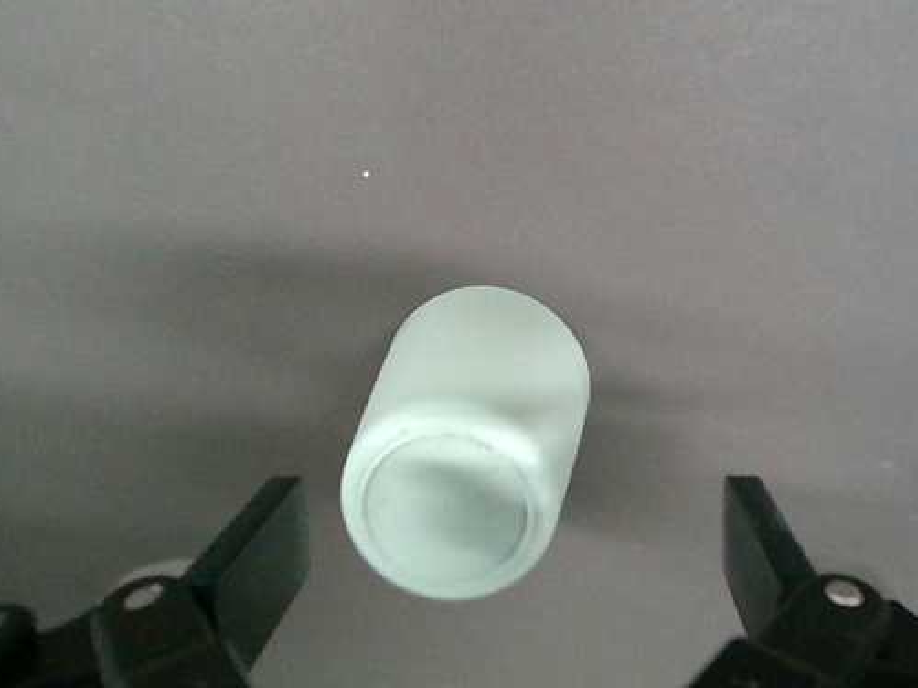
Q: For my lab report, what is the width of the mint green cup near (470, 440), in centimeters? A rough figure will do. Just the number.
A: 6
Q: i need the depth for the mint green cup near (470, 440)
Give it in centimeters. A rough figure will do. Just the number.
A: 16
